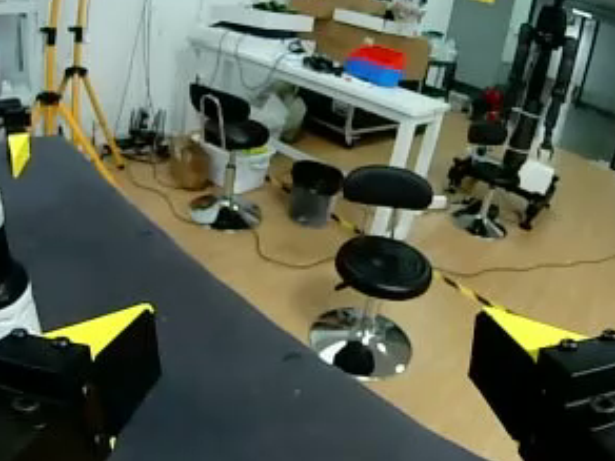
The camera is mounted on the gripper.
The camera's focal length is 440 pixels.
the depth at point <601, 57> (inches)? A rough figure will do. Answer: 124 inches from the camera.
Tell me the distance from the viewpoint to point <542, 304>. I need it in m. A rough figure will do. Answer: It's 1.72 metres away.
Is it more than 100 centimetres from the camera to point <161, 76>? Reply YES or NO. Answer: YES
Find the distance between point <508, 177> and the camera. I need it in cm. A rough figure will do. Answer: Its depth is about 220 centimetres.
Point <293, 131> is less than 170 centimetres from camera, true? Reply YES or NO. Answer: NO
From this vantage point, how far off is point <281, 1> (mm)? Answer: That's 2585 millimetres.
